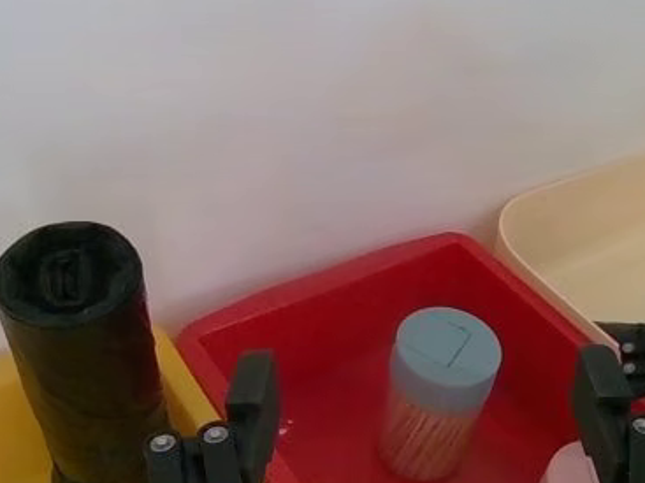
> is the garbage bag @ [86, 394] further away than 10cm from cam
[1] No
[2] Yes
[2]
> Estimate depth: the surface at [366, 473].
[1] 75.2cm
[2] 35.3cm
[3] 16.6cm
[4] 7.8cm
[2]
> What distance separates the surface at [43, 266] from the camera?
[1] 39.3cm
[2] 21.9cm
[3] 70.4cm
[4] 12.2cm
[2]
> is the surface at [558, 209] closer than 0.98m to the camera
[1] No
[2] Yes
[2]
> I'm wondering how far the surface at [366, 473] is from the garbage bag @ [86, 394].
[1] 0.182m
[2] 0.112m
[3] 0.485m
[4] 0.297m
[1]
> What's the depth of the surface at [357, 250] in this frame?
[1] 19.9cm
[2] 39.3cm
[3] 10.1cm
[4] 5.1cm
[2]
